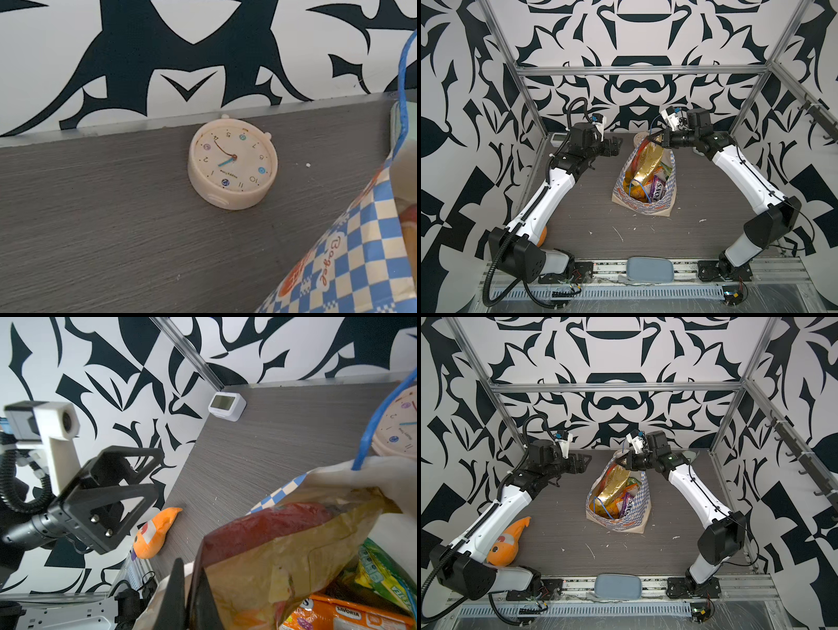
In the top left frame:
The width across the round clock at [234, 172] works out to 12.4cm.
